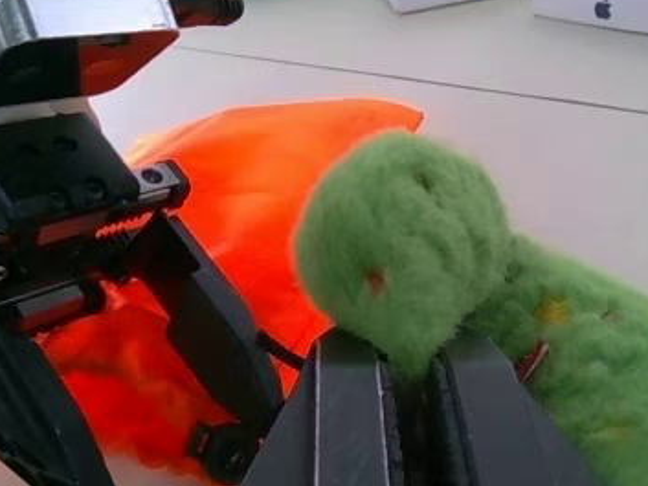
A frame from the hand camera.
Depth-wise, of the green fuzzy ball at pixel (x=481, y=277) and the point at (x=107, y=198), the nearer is the green fuzzy ball at pixel (x=481, y=277).
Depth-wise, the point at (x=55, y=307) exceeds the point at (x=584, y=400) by 84 mm.
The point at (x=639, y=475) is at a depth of 91 mm.
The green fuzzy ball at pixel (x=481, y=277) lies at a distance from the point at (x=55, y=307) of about 122 mm.
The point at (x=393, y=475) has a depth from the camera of 65 mm.
